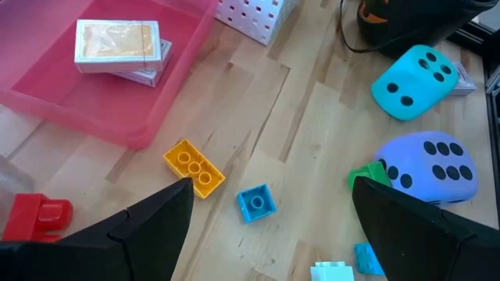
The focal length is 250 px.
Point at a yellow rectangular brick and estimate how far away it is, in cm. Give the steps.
Location: (194, 167)
Endpoints: (172, 147), (214, 189)
Size in pixels = √((214 - 172)² + (189 - 147)²) = 59 px
Real size ≈ 6.5 cm
Distance from the camera = focal length · real size / size in pixels = 250 · 6.5 / 59 = 27.5 cm
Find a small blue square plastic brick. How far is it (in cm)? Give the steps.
Location: (256, 204)
Endpoints: (239, 209), (271, 197)
Size in pixels = √((271 - 239)² + (209 - 197)²) = 34 px
Real size ≈ 3.6 cm
Distance from the camera = focal length · real size / size in pixels = 250 · 3.6 / 34 = 26.5 cm
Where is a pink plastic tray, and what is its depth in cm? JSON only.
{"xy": [48, 93], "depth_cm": 29.1}
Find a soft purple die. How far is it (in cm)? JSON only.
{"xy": [428, 165], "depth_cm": 27.2}
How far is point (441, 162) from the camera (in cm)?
27.6
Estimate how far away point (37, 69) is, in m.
0.30
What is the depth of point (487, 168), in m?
0.40
